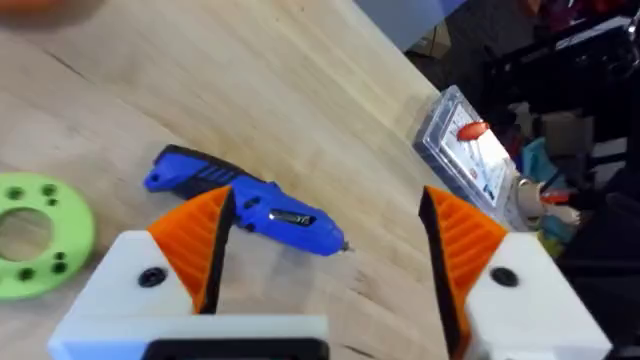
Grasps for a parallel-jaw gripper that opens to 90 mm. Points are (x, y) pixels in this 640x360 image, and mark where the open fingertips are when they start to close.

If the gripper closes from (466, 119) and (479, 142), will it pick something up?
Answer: Yes

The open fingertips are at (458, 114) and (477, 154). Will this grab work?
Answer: Yes

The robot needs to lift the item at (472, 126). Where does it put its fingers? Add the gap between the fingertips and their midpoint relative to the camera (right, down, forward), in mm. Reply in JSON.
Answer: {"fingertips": [[464, 118], [479, 145]], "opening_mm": 48, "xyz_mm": [227, -66, 561]}

